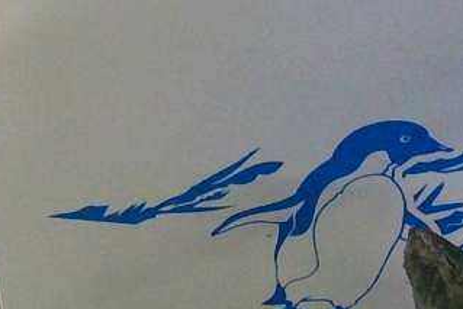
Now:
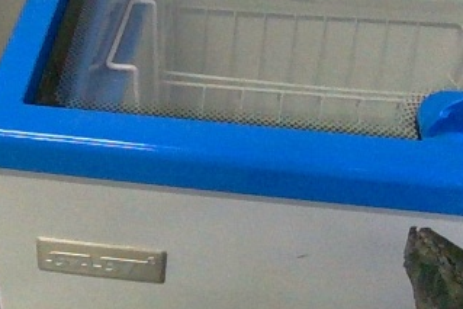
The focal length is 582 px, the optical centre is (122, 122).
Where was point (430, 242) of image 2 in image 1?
on the gripper
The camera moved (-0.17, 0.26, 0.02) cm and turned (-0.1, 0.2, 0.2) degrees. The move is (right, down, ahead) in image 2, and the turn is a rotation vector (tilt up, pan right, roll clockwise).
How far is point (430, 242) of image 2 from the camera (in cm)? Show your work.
Same point in image 1: it moves with the camera, so can't triangulate
Depth ≈ 9.4 cm
